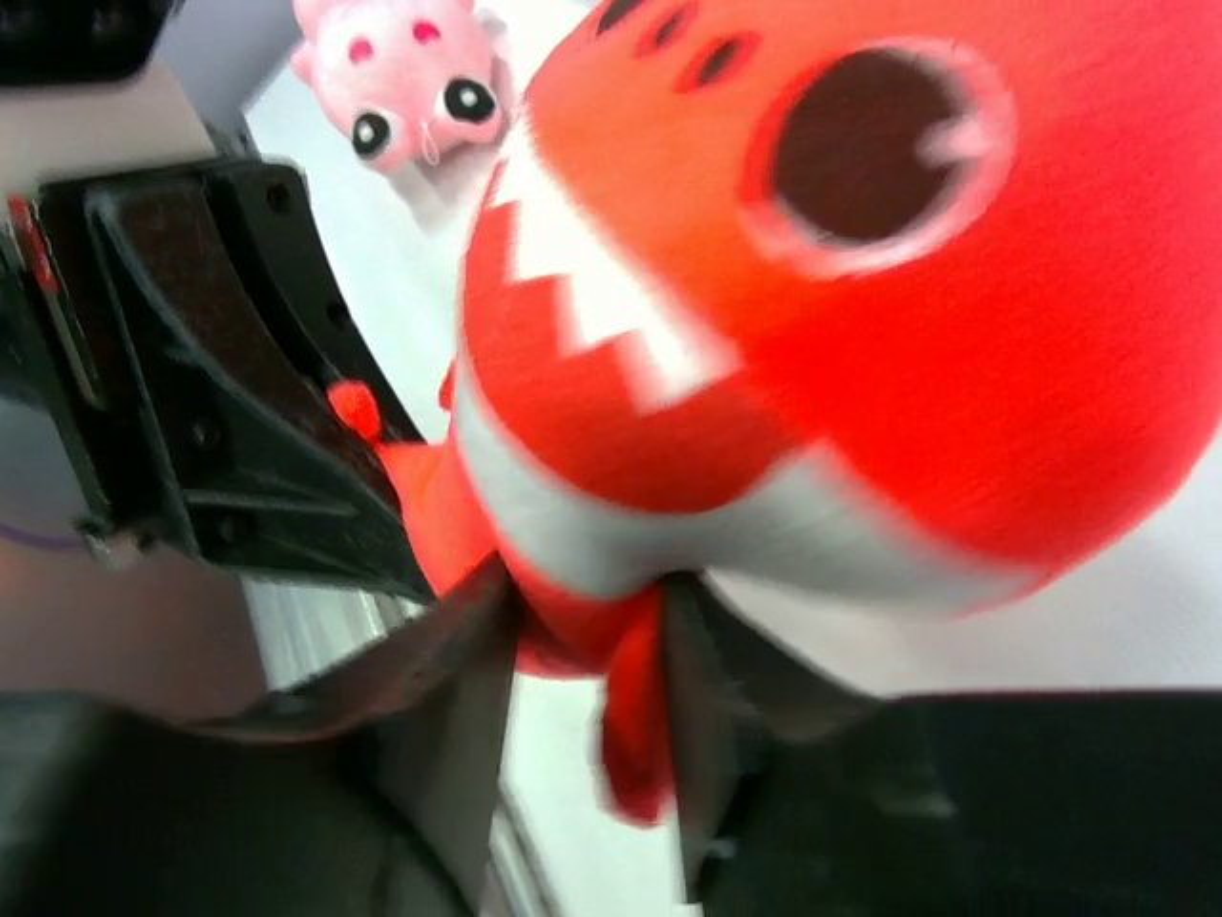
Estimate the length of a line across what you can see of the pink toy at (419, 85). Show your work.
True size ≈ 11.4 cm
Edges: (310, 85), (491, 85)
Apparent size = 491 − 310 = 181 px
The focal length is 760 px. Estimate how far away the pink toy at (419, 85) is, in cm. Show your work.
Distance from the camera = focal length × true size ÷ apparent size = 760 × 11.4 ÷ 181 = 47.9 cm
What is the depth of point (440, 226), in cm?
49.7
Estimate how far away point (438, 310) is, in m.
0.475
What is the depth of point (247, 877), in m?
0.050
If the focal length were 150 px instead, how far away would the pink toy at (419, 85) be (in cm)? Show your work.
Distance from the camera = focal length × true size ÷ apparent size = 150 × 11.4 ÷ 181 = 9.4 cm
